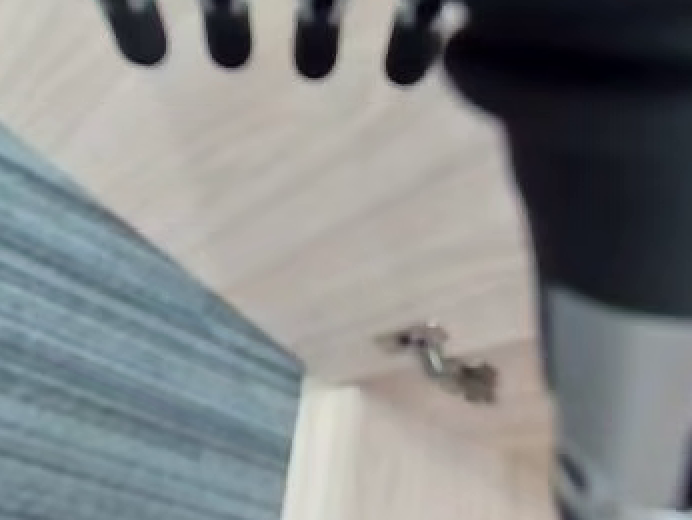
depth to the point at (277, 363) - 559 mm
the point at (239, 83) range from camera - 305 mm
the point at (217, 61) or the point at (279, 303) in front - the point at (217, 61)
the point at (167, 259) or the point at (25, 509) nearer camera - the point at (25, 509)
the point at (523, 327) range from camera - 400 mm
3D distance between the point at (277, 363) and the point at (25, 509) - 231 mm
